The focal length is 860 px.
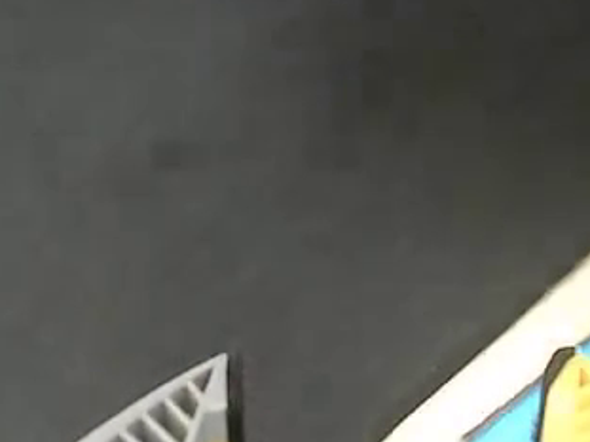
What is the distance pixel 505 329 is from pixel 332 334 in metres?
0.037

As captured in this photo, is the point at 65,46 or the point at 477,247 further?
the point at 65,46

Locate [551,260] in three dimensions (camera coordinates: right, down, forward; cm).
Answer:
(5.2, 0.8, 17.6)

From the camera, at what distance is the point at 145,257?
0.662ft

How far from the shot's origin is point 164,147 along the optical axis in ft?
0.654

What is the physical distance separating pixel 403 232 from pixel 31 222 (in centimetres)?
9.1

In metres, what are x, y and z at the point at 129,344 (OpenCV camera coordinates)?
(-0.039, 0.029, 0.204)

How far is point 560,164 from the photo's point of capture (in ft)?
0.571

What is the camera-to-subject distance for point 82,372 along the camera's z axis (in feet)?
0.680

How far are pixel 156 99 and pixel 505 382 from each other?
0.326ft

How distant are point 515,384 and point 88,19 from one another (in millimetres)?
127

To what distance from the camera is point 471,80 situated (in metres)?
0.178

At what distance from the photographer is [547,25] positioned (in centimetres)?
17.4

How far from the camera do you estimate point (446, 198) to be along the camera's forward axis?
18.1 cm

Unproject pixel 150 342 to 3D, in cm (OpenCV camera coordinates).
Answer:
(-3.4, 2.9, 20.2)

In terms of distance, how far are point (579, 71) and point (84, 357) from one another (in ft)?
0.422

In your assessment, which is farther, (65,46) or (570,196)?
(65,46)

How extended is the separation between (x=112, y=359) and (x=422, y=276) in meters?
0.077

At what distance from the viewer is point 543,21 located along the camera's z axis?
0.570 feet

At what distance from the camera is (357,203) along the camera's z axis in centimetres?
18.7
